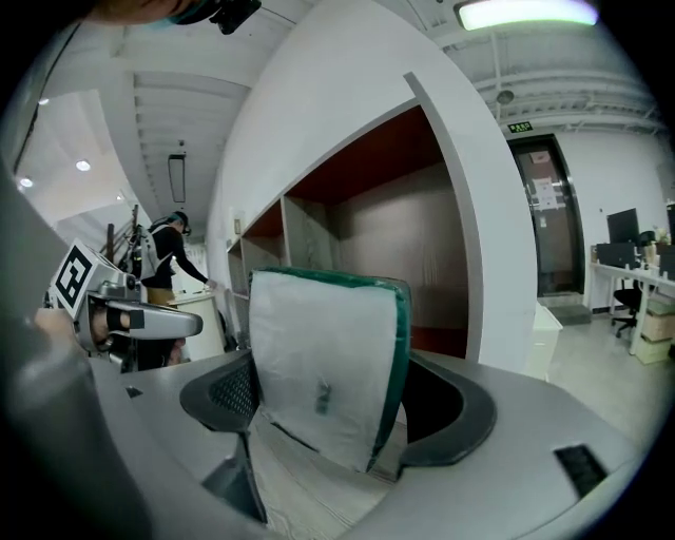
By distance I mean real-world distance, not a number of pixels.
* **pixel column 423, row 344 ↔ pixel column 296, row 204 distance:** 350 mm.
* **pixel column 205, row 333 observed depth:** 1090 mm.
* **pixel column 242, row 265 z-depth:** 736 mm.
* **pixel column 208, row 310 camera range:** 1121 mm.
